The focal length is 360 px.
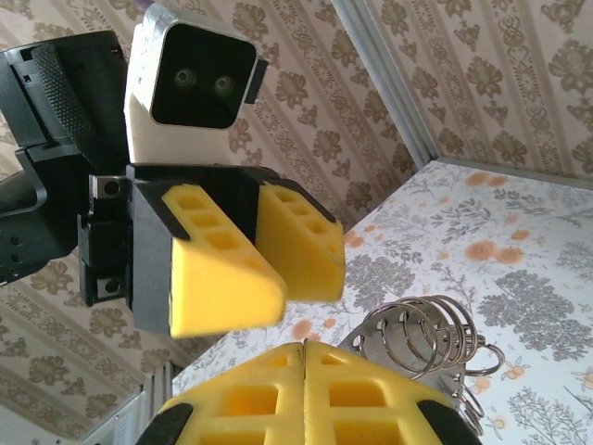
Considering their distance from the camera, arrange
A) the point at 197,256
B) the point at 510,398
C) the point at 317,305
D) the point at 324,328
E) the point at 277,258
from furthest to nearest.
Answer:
the point at 317,305, the point at 324,328, the point at 510,398, the point at 277,258, the point at 197,256

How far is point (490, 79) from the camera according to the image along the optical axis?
0.557 m

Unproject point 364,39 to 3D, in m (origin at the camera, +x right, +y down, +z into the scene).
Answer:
(0.128, -0.358, 0.704)

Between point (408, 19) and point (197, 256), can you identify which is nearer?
point (197, 256)

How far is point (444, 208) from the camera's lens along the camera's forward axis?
2.093ft

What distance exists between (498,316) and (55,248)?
0.448m

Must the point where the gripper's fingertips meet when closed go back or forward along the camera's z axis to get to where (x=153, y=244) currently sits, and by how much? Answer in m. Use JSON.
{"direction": "forward", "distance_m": 0.031}

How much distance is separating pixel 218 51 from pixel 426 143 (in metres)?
0.739

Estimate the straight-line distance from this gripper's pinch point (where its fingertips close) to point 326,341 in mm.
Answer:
488

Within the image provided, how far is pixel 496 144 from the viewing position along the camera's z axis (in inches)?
25.38

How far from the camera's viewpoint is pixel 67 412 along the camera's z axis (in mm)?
728

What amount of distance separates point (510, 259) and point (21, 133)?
52.7 centimetres

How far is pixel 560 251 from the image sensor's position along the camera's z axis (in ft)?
1.455

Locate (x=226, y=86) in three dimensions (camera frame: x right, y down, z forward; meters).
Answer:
(-0.032, -0.060, 0.159)

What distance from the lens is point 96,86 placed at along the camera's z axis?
19.5cm

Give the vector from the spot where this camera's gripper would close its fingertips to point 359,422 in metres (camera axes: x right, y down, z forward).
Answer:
(0.009, -0.003, -0.035)

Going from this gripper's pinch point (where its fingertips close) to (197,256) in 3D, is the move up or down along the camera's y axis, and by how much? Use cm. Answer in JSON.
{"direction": "up", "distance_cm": 2.5}

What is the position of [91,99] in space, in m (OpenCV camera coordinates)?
(-0.113, -0.067, 0.195)

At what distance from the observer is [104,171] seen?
21.1 cm

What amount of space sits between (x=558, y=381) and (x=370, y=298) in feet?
0.885

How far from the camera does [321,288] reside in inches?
5.73

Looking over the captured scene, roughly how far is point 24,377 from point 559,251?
3.008 feet

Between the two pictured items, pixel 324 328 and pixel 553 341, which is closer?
pixel 553 341

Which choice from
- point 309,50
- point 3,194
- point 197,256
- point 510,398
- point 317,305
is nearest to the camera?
point 197,256

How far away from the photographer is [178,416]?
0.197 feet

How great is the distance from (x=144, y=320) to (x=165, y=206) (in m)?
0.045

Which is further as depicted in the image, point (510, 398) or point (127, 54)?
point (127, 54)
